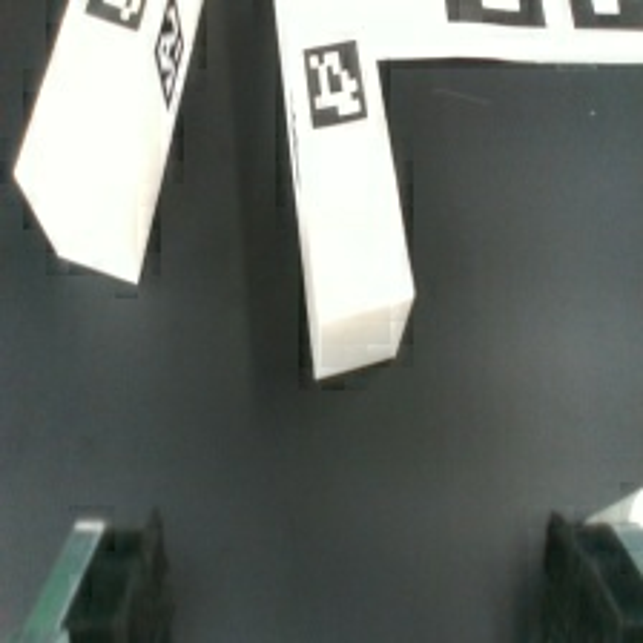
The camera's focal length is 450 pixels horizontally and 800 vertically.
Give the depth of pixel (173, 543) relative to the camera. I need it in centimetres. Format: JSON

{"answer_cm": 14.7}

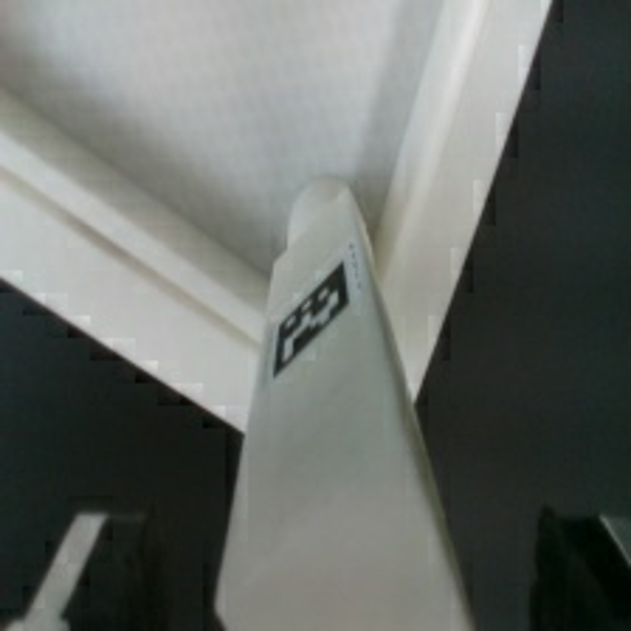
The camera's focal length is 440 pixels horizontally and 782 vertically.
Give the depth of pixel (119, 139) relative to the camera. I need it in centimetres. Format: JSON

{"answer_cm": 18.0}

